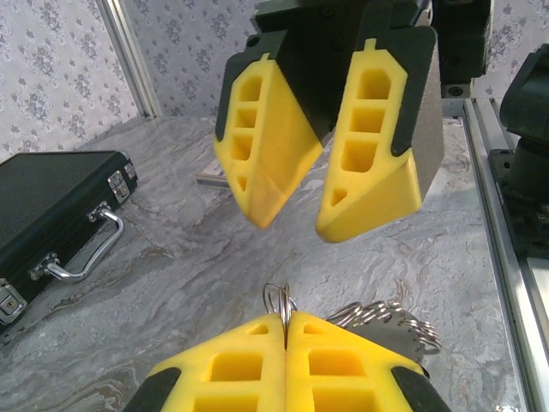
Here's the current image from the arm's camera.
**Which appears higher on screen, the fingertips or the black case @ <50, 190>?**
the black case @ <50, 190>

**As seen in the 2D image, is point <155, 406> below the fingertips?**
yes

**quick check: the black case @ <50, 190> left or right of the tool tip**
left

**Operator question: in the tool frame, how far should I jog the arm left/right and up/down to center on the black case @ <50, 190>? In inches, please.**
left by 11.2 in; down by 3.4 in

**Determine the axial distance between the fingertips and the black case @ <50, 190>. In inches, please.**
roughly 12.0 in

